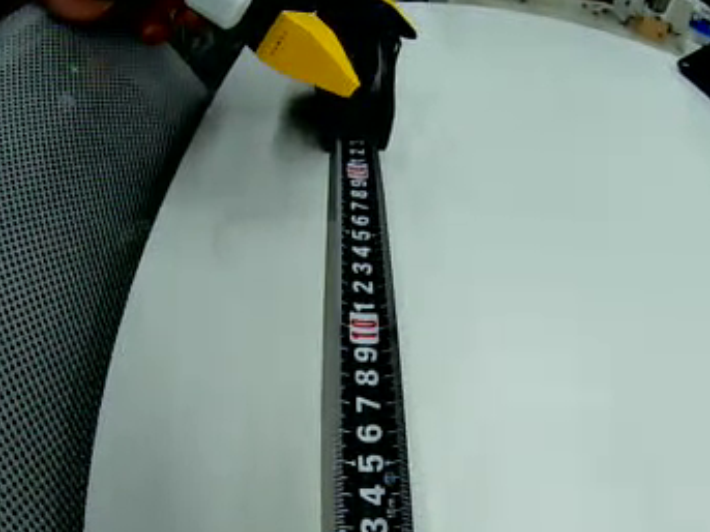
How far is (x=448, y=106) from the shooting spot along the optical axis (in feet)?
0.95

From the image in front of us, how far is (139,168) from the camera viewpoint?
25.3 centimetres

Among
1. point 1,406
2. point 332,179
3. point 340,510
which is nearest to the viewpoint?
point 340,510

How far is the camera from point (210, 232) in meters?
0.21

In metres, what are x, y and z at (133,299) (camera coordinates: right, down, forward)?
(-0.102, 0.010, 0.186)

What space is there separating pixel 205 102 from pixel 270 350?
25.6 cm

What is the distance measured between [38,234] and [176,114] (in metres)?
0.15

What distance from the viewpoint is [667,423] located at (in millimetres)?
135

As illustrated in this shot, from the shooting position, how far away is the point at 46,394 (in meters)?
0.15

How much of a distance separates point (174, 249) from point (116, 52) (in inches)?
7.21

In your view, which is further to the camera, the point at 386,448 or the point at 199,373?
the point at 199,373

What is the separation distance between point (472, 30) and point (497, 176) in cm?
29.5

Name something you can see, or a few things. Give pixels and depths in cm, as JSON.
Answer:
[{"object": "blade", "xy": [369, 398], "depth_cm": 13.4}]

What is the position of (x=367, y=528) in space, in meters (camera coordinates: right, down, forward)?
(0.003, 0.069, 0.102)

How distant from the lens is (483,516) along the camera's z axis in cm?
11.8

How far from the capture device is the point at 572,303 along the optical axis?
17.5cm

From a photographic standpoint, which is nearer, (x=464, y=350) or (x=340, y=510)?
(x=340, y=510)

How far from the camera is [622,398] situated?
0.472 ft
